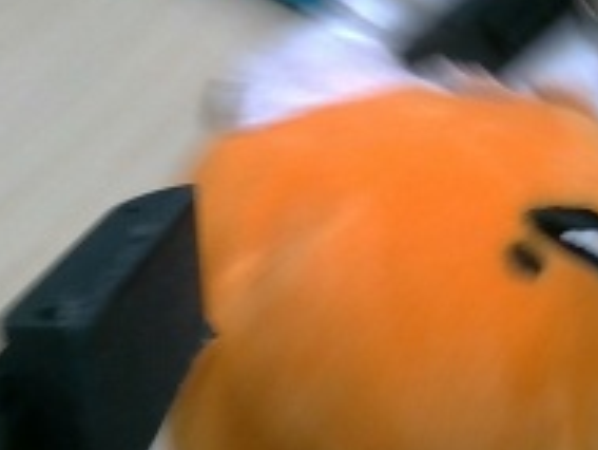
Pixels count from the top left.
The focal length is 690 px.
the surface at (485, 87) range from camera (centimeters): 14.7
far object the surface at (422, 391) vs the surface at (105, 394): surface at (422, 391)
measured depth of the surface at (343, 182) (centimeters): 12.3
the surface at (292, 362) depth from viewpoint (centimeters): 9.2
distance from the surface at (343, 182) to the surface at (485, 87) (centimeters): 4.6
